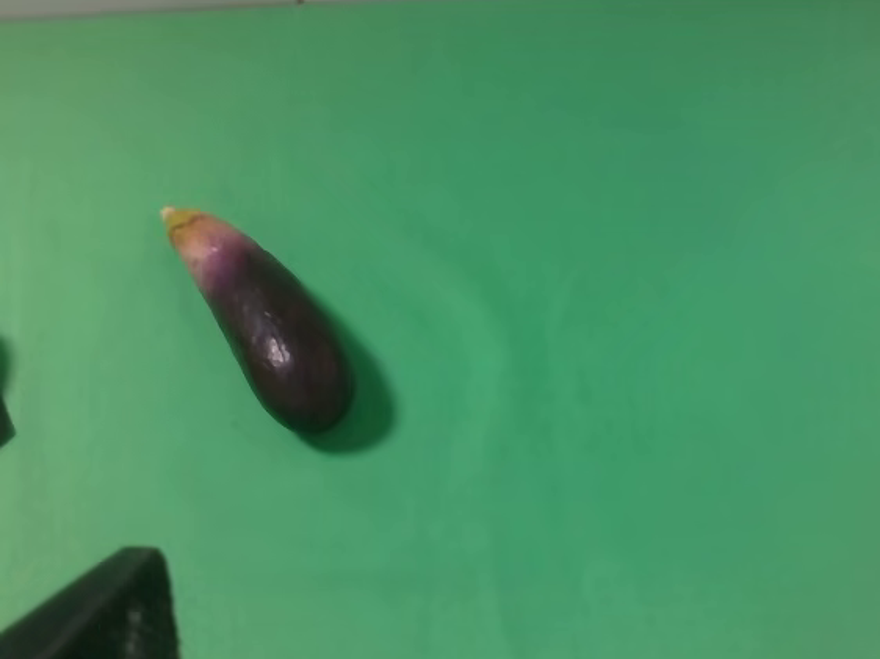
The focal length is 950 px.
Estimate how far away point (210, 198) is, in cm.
52.4
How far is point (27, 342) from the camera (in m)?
0.460
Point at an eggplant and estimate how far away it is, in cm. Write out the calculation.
Position in the image: (266, 324)
Opposite edges: (223, 332), (302, 288)
Size in pixels = sqrt((302 - 223)**2 + (332 - 288)**2) = 90 px
Real size ~ 3.9 cm
Depth = focal length * real size / size in pixels = 950 * 3.9 / 90 = 41.2 cm
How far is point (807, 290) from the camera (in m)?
0.487
